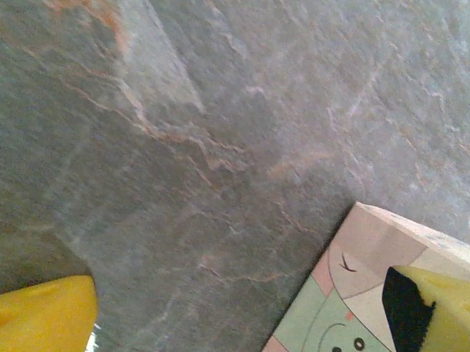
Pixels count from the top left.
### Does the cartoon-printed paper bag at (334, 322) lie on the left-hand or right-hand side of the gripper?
right

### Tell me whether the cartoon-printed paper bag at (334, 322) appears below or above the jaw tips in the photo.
below

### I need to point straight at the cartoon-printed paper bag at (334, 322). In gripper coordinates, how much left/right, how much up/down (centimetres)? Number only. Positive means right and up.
3.6, -3.6

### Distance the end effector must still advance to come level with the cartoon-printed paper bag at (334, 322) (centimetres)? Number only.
1.6

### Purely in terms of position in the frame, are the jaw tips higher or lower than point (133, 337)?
higher

